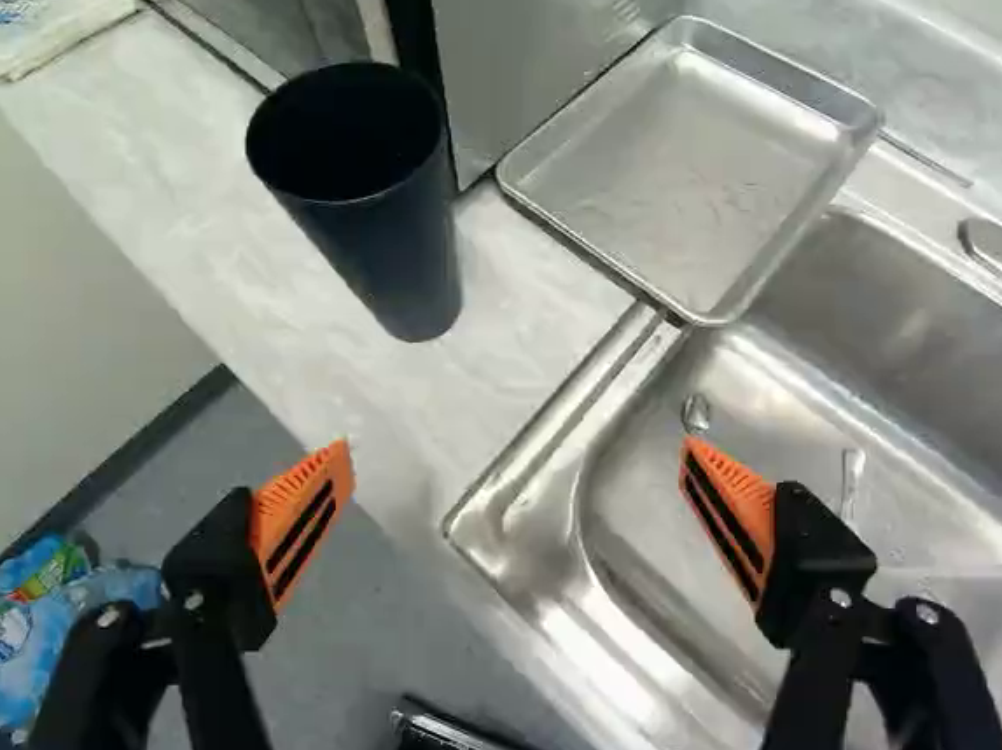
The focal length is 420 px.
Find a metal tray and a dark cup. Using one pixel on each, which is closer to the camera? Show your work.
Metal tray: at (689, 168), depth ≈ 38.7 cm
Dark cup: at (347, 142), depth ≈ 22.6 cm
Comparison: 22.6 < 38.7
Closer: dark cup
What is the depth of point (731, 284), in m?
0.335
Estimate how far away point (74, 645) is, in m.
0.091
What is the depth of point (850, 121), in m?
0.394
